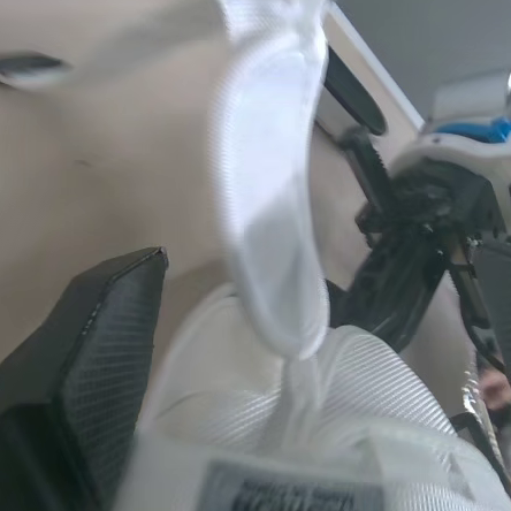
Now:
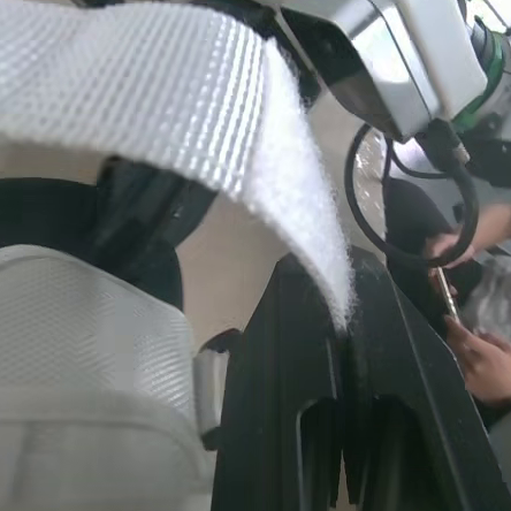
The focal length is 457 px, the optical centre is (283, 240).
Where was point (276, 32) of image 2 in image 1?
[491, 191]
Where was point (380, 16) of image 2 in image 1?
out of view
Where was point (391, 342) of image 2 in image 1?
on the gripper
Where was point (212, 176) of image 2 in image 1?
moved
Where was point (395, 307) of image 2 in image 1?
on the gripper
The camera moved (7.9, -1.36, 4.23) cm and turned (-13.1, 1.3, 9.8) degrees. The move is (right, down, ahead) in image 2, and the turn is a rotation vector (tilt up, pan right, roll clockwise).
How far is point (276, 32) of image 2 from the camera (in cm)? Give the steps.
Same point in image 1: (491, 191)
Lens distortion: small
Without the rotation = (491, 191) rotated by (13.1, -1.3, -9.8) degrees = (470, 46)
Disparity in x = 470 - 276 = 194 px
Pixels from centre = 470 - 283 = 187 px
Depth = (focal length * move right - pixels from centre * move ahead) / disparity = (457 * 7.9 - 187 * 4.23) / 194 = (3610.3 - 791.01) / 194 = 2819.29 / 194 = 14.5 cm
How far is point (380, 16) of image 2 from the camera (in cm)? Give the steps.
Same point in image 1: out of view, so can't triangulate
Estimated depth ~ 10.3 cm
